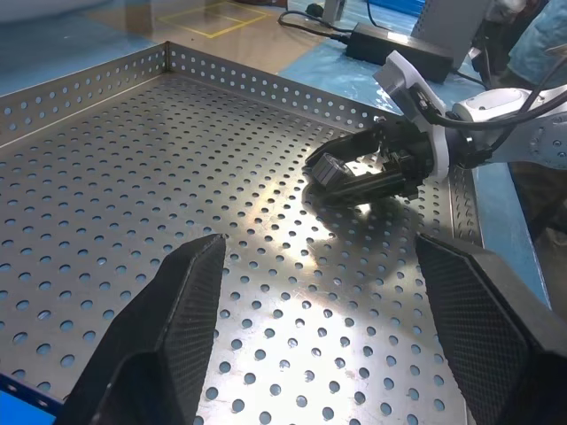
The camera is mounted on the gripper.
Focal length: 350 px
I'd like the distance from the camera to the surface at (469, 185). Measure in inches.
About 12.7 in
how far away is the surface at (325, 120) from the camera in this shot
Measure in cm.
About 43.1 cm
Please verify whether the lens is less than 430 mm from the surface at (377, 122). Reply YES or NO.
YES
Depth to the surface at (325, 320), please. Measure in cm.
About 21.5 cm
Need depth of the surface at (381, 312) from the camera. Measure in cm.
About 22.4 cm
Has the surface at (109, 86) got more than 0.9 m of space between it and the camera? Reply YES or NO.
NO
